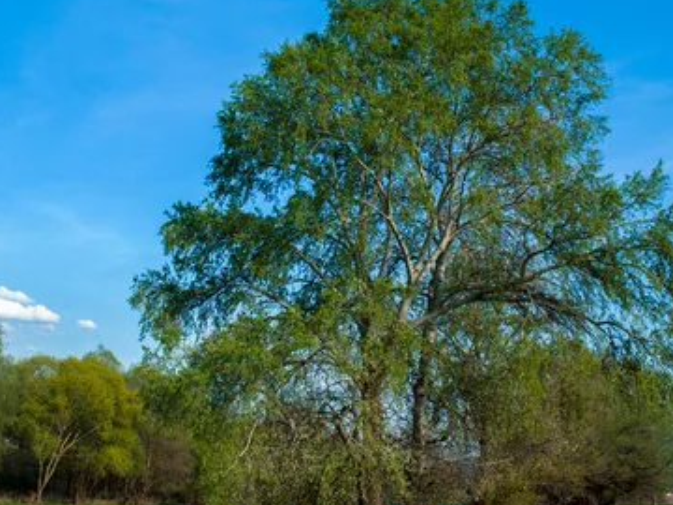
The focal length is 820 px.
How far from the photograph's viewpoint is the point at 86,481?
2771 inches

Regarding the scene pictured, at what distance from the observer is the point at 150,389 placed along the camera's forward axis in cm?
1560

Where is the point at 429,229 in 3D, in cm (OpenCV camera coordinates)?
(203, -52, 1818)

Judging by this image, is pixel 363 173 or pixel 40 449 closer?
pixel 363 173

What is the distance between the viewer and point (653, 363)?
57.7ft

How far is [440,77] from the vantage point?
58.9ft

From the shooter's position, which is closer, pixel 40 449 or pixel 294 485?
pixel 294 485

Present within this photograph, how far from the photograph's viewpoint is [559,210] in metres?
17.4

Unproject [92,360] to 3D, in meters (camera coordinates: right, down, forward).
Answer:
(-21.12, 9.30, 70.75)

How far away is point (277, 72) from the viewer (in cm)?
1720

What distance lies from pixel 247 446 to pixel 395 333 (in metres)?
3.45

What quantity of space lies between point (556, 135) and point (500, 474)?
7.83 meters

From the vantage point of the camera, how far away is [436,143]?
1847 cm

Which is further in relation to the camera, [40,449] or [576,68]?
[40,449]

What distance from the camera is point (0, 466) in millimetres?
66491

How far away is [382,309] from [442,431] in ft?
13.2

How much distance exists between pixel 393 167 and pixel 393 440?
5671mm

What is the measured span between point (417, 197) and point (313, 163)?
95.2 inches

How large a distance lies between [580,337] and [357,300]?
18.6 ft

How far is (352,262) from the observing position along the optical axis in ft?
61.2

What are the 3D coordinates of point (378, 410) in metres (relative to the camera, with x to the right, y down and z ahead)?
(0.80, 3.03, 15.87)
